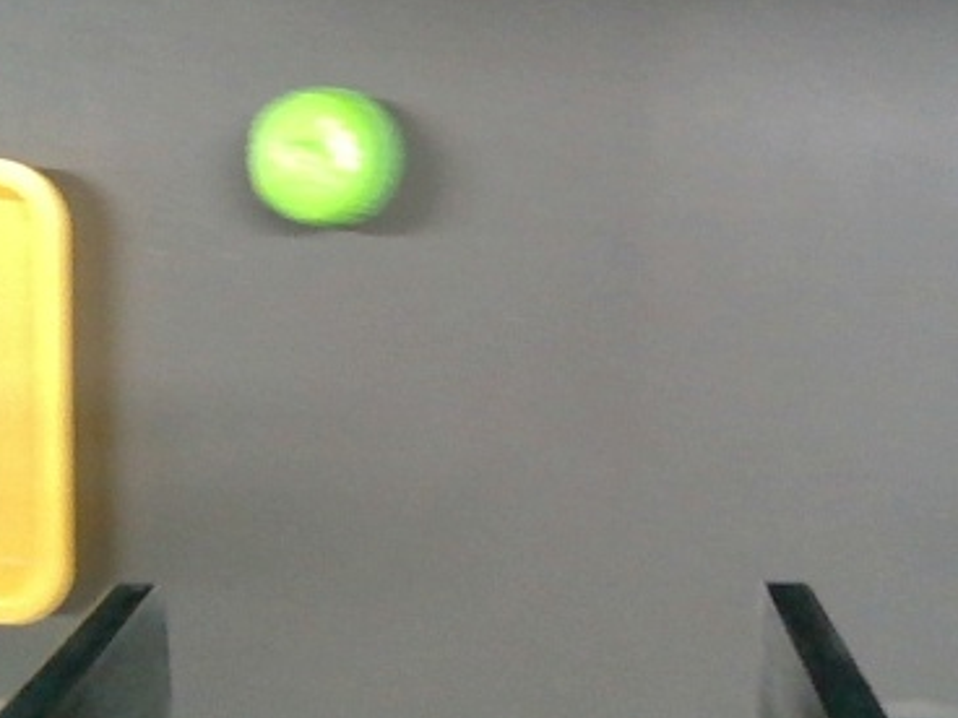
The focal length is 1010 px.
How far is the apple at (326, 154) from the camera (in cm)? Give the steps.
Actual size ≈ 7.2 cm
Edges: (326, 87), (326, 227)
Size in pixels = 227 − 87 = 140 px
Depth = focal length × actual size ÷ size in pixels = 1010 × 7.2 ÷ 140 = 51.9 cm
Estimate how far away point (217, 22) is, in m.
0.56
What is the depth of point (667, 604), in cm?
59.8
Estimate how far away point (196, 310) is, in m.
0.58
